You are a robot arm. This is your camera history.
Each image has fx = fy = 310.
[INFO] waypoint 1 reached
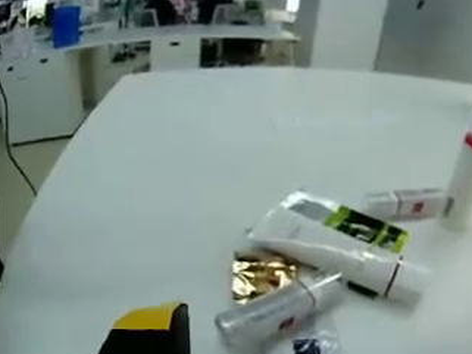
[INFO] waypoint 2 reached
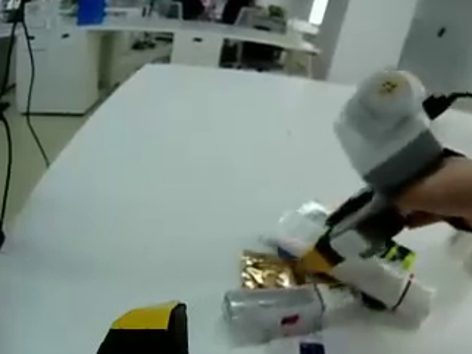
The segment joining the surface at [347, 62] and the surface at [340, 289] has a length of 279 cm.
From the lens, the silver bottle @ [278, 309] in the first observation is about 23 cm away.
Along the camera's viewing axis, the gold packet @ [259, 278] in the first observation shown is 29 cm out.
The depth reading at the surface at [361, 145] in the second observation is 21 cm.
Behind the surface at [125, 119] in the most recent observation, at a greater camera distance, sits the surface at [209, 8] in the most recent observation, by 354 cm.
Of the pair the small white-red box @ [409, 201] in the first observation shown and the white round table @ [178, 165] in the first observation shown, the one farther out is the white round table.
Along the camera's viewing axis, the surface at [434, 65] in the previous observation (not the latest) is 251 cm out.
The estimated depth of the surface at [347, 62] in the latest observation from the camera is 264 cm.
